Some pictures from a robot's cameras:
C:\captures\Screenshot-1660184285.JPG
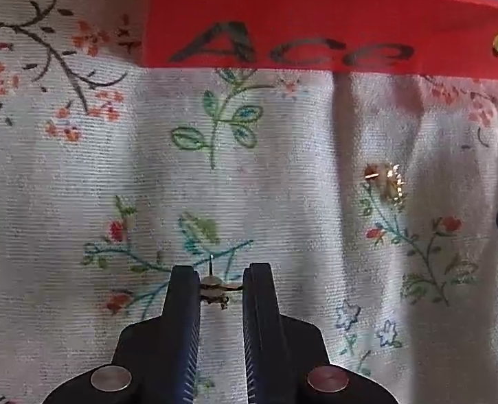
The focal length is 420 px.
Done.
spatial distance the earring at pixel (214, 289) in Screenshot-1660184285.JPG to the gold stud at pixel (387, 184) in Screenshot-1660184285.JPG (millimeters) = 64
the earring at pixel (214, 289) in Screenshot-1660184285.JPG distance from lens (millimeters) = 138
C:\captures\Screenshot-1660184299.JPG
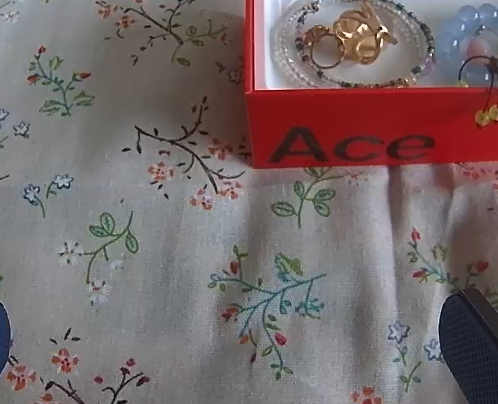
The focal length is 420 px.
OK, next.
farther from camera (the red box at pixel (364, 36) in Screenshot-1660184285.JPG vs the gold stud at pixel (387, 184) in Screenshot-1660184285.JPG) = gold stud
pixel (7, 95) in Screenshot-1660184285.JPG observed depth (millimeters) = 122
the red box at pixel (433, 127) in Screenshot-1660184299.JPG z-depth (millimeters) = 193
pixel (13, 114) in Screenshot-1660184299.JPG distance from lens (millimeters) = 235
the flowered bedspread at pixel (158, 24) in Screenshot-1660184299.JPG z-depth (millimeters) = 263
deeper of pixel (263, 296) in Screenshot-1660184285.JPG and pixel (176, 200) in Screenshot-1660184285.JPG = pixel (176, 200) in Screenshot-1660184285.JPG
